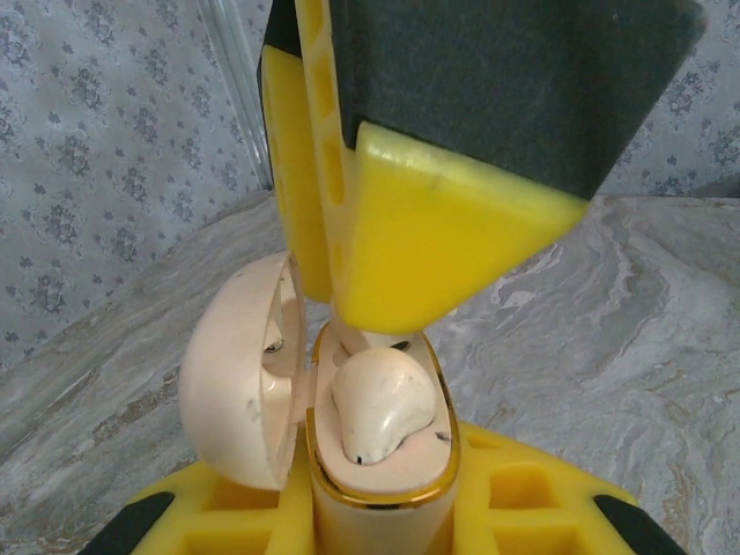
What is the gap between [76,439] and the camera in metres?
0.39

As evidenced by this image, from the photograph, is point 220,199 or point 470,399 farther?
point 220,199

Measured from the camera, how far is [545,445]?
0.30 m

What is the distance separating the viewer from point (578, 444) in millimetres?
299

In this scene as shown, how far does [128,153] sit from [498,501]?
694mm

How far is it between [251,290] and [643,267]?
460 millimetres

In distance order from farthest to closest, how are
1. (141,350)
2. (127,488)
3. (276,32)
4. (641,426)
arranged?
1. (141,350)
2. (127,488)
3. (641,426)
4. (276,32)

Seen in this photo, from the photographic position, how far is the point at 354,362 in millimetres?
67

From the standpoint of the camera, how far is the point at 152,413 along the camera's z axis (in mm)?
395

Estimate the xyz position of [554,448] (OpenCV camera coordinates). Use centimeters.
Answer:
(11.9, 11.3, 30.0)

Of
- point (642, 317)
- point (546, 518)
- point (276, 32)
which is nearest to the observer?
point (546, 518)

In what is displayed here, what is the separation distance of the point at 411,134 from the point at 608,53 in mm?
29

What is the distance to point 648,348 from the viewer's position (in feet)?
1.16

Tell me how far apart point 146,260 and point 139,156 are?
0.487ft

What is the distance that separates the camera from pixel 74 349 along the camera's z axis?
49.8cm

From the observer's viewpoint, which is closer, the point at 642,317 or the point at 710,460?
the point at 710,460

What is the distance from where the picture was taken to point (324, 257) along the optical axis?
11.3 cm

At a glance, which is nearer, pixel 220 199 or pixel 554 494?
pixel 554 494

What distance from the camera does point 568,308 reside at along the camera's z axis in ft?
1.34

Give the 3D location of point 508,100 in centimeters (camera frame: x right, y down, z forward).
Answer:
(1.6, -2.2, 5.6)

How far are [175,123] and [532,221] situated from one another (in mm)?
743

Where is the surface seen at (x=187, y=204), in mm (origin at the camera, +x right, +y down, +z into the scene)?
(-299, -118, 721)

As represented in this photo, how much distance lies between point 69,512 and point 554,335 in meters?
0.40
